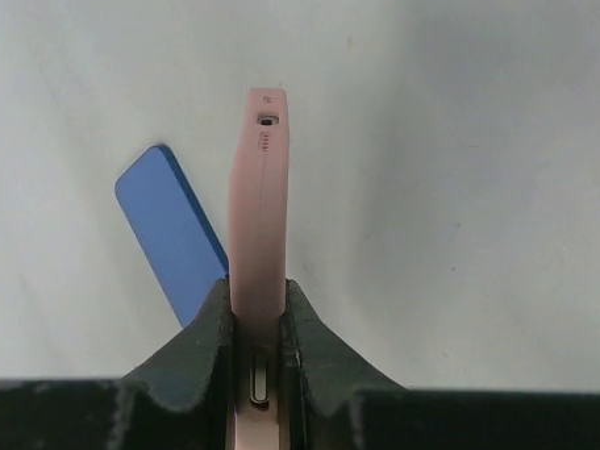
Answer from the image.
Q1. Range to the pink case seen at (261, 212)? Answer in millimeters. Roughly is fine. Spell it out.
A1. One hundred eleven millimetres.

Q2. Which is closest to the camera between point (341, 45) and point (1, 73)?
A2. Point (341, 45).

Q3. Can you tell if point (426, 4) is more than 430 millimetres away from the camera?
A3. No.

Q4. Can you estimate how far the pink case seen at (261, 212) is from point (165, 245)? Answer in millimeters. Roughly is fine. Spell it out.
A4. Two hundred seventy-seven millimetres.

